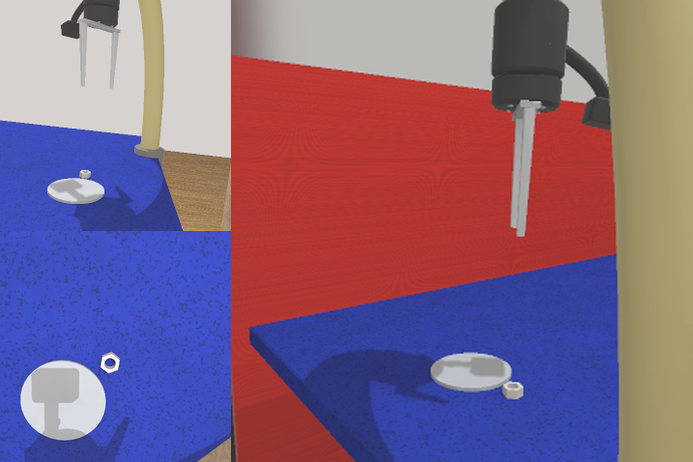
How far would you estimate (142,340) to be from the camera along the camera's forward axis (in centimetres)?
29.2

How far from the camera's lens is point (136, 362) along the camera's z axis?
11.69 inches

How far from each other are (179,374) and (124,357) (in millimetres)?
66

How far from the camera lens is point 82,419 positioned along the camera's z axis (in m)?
0.31

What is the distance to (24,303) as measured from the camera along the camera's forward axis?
0.28 metres

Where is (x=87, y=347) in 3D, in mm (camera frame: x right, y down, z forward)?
(-32, 1, 292)

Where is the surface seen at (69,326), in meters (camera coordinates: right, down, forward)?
(-0.051, -0.021, 0.286)

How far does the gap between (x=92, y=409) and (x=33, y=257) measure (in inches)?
6.97

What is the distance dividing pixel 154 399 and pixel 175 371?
41 mm

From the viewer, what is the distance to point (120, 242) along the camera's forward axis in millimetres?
269

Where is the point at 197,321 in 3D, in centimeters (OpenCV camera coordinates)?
(8.9, -2.7, 28.8)

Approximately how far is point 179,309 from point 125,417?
139 millimetres

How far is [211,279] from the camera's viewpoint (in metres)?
0.28

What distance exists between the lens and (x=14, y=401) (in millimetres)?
304

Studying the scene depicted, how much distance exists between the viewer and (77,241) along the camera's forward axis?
267 millimetres

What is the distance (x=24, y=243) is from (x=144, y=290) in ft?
0.43

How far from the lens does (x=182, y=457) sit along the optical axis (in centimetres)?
32.5

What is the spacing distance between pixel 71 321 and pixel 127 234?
4.20 inches
